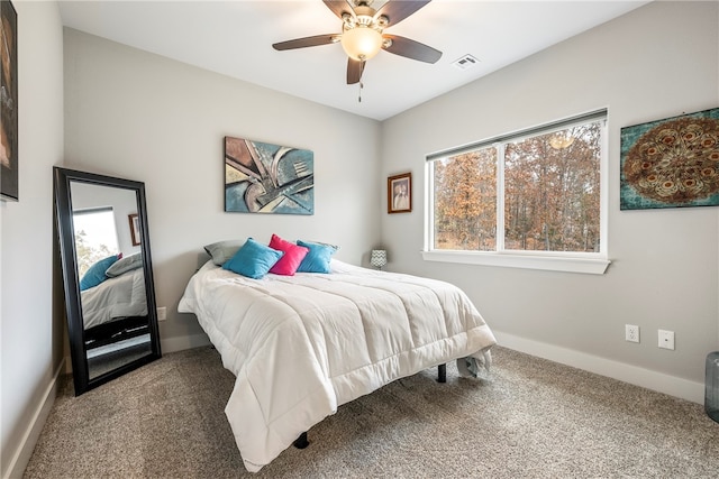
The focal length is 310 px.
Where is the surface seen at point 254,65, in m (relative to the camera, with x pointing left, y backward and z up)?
(0.95, -2.82, 1.57)

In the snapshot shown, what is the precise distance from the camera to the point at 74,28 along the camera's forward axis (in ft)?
7.68

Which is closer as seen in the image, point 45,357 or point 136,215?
point 45,357

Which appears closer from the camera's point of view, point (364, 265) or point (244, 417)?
point (244, 417)

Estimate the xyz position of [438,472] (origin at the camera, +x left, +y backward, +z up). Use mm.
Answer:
(-335, -1322, -989)

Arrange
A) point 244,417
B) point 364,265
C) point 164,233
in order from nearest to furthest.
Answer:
point 244,417
point 164,233
point 364,265

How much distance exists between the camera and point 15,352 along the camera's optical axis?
1.31 metres

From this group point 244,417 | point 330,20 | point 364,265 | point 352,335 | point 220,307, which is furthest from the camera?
point 364,265

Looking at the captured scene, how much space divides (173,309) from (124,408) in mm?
1067

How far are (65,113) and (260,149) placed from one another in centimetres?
145

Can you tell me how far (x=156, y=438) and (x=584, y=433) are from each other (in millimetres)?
2155

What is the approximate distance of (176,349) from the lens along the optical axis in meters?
2.75

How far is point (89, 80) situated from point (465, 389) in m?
3.55

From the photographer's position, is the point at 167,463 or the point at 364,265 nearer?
the point at 167,463

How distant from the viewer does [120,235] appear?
2.33 metres

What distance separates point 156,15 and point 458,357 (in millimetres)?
3092

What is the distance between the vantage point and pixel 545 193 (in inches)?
106

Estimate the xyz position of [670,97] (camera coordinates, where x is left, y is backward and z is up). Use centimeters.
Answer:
(-196, -198, 90)

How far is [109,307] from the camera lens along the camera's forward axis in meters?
2.22

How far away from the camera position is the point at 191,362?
247 centimetres

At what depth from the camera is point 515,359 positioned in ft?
8.44

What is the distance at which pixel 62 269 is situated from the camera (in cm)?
199

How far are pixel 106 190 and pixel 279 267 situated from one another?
1368 millimetres
